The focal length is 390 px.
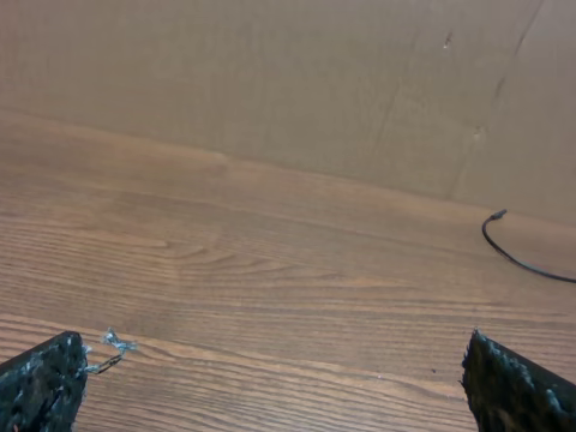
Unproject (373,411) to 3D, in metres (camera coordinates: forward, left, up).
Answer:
(0.278, -0.061, -0.139)

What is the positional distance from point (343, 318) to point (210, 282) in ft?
0.41

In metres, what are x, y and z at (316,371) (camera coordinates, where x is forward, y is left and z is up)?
(0.297, -0.021, -0.118)

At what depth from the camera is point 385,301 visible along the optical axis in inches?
15.21

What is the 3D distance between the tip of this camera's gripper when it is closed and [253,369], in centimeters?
20.8

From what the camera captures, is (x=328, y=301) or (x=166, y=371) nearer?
(x=166, y=371)

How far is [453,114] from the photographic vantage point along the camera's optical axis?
590 millimetres

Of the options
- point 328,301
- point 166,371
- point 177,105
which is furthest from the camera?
point 177,105

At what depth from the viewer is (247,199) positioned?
50.5 centimetres

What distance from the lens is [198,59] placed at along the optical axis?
55.3 centimetres

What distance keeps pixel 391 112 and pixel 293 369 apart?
42.8 cm

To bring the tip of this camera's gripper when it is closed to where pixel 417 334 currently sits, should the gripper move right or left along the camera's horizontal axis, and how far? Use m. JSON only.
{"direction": "right", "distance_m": 0.120}

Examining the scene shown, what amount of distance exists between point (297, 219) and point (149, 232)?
178 mm

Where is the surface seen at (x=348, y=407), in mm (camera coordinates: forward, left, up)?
(276, -43, -136)

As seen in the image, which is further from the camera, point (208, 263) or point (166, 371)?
point (208, 263)

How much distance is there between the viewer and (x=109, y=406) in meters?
0.24

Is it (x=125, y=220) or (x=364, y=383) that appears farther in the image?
(x=125, y=220)

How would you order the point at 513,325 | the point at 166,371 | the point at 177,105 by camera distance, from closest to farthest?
the point at 166,371 → the point at 513,325 → the point at 177,105

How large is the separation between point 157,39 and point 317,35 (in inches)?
8.77

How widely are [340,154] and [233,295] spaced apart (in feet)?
1.14

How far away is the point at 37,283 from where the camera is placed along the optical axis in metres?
0.31

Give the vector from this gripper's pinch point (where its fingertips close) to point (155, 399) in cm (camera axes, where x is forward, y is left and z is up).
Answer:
(15.5, 8.3, -8.5)

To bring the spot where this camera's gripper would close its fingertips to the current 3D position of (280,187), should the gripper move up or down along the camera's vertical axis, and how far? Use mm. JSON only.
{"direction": "up", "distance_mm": 74}

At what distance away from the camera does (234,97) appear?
0.58 metres

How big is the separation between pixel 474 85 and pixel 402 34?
0.437ft

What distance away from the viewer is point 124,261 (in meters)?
0.35

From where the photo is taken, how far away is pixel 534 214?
671mm
